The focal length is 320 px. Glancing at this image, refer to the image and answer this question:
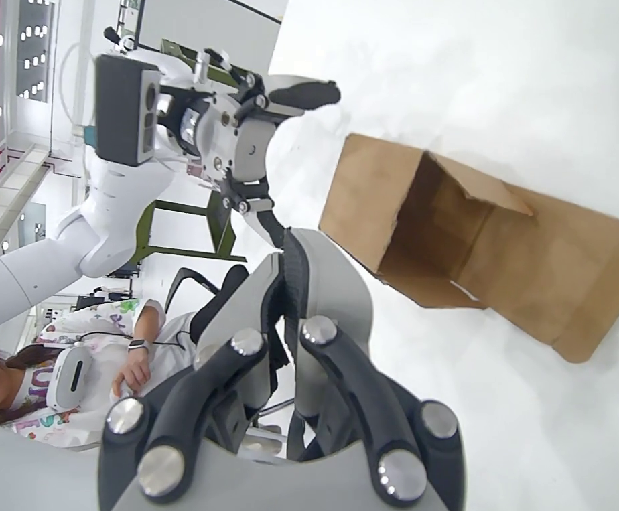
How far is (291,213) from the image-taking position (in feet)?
1.606

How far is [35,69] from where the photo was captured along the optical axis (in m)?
4.862

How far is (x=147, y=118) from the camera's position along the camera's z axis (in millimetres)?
207

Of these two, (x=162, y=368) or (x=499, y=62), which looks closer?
(x=499, y=62)

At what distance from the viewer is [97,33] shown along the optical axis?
4689mm

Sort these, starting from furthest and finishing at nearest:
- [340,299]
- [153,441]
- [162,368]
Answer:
[162,368]
[340,299]
[153,441]

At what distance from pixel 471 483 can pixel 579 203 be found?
0.202m

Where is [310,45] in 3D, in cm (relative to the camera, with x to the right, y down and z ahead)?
(0.0, -31.4, 45.9)

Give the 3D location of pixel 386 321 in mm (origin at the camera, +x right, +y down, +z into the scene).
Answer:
(73, 62, 311)

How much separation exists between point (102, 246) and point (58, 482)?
0.301 m

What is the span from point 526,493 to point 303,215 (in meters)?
0.367

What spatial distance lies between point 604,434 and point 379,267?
154 mm

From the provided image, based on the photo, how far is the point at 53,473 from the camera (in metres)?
0.322

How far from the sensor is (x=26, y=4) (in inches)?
173.87

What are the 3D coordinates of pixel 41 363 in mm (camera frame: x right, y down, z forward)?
(-714, 289, 792)

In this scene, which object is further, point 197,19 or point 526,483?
point 197,19

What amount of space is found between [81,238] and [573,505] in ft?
1.942

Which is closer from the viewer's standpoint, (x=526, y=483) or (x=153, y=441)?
(x=153, y=441)

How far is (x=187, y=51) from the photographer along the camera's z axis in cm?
96.9

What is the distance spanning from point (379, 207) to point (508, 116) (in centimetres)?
11.3

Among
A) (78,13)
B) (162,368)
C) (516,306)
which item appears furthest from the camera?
(78,13)

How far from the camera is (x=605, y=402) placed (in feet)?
0.536

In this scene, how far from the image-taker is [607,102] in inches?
6.60
